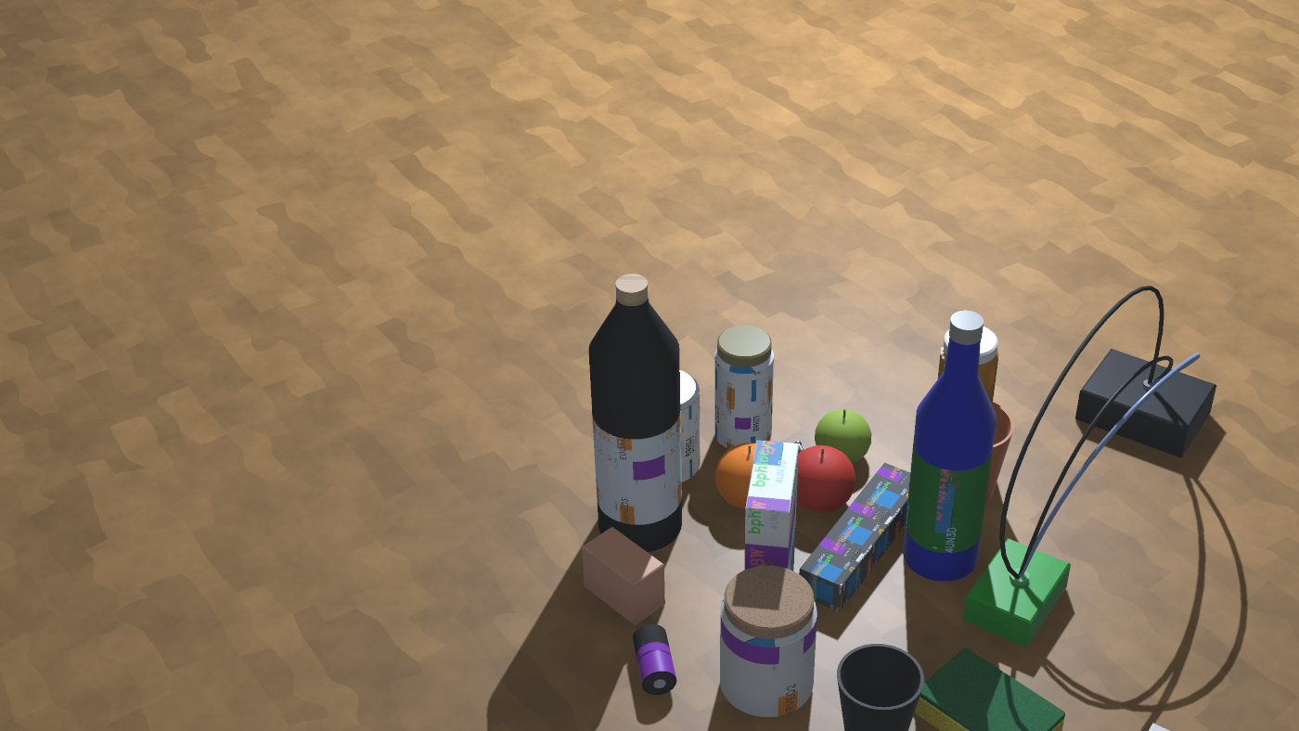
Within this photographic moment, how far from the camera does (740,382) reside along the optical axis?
72.79 inches

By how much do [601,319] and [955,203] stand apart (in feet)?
1.70

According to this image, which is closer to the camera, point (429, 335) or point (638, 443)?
point (638, 443)

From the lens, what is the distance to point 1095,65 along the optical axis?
2.57 metres

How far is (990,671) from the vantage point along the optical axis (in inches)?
63.83

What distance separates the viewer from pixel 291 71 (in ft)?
8.56

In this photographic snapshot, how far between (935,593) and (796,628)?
242 mm

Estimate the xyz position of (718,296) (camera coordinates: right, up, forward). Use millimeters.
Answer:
(85, 85, 2143)

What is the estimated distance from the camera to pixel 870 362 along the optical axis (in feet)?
6.68

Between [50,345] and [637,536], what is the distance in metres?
0.80

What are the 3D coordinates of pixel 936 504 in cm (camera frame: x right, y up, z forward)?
(27.9, -13.5, 169.6)

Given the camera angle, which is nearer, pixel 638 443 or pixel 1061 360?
pixel 638 443

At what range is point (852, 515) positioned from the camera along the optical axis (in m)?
1.78

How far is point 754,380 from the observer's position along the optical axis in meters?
1.85

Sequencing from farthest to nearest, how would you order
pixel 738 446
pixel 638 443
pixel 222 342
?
pixel 222 342, pixel 738 446, pixel 638 443

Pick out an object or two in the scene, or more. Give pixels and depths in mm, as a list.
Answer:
- battery [654, 660]: 1641 mm

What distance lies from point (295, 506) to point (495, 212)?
23.05 inches

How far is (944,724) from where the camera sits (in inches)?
62.90
